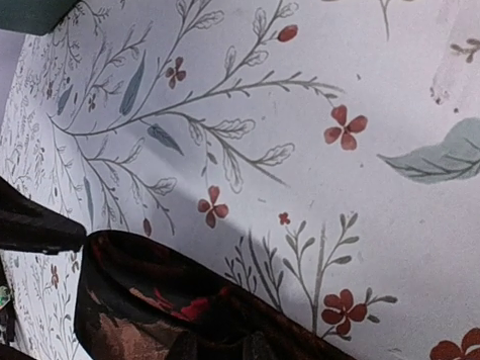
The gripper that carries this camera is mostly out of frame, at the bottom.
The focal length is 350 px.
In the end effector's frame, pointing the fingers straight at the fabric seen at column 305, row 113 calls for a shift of 2.5 centimeters to the right and 6.0 centimeters up.
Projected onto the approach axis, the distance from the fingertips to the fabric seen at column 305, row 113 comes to 3.4 centimeters.
